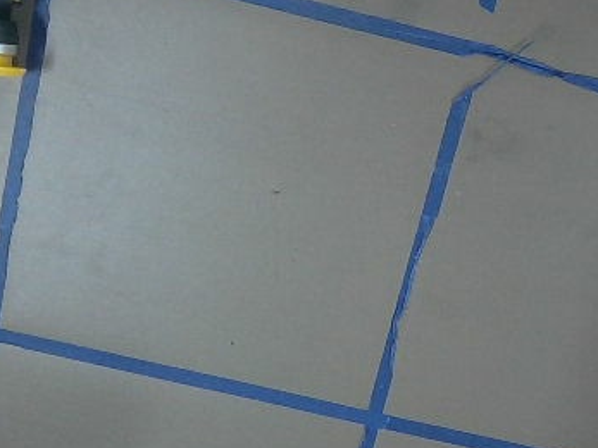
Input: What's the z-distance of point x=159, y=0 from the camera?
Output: The camera is 46 cm from point x=159, y=0.
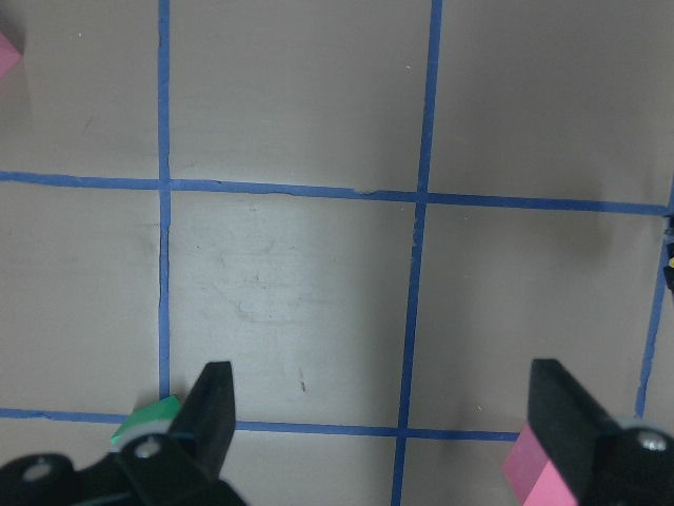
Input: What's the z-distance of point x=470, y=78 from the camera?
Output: The camera is 44 cm from point x=470, y=78.
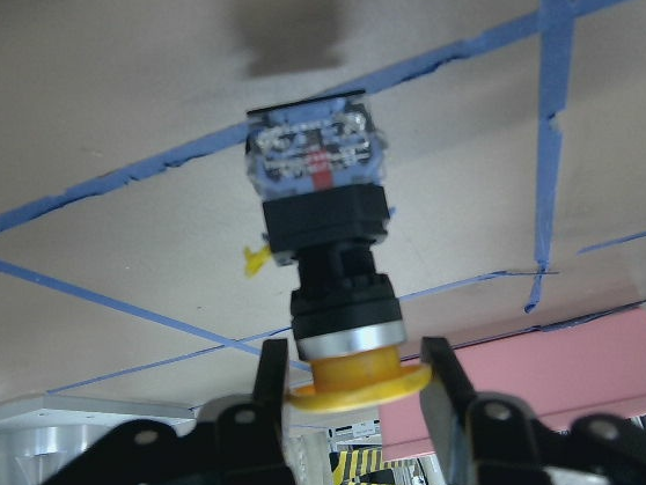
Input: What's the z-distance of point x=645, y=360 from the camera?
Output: The camera is 55 cm from point x=645, y=360.
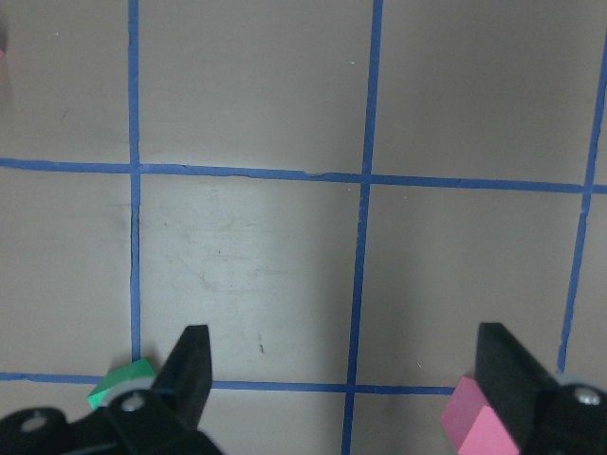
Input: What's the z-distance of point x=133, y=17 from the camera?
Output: The camera is 43 cm from point x=133, y=17.
